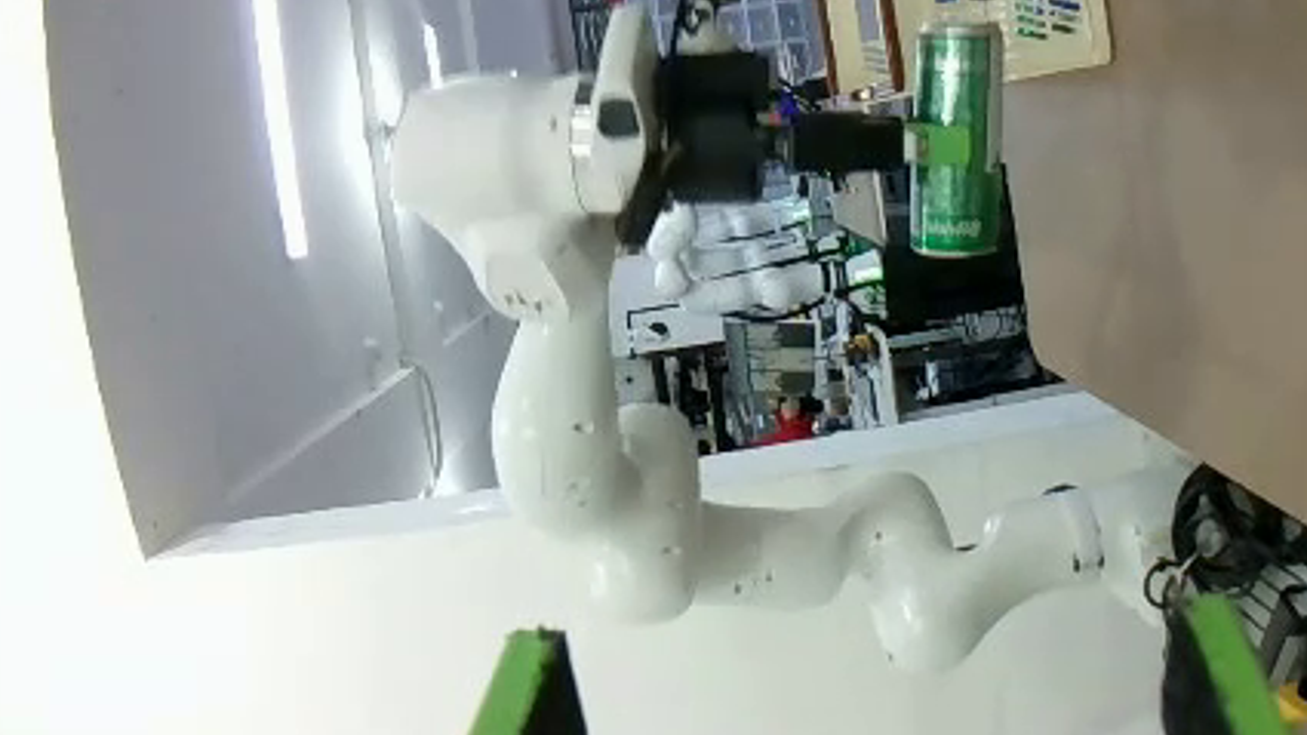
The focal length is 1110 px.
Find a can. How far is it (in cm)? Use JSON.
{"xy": [961, 53], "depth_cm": 60.8}
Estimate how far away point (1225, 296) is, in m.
0.794
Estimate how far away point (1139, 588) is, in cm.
110.2
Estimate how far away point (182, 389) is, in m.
2.407
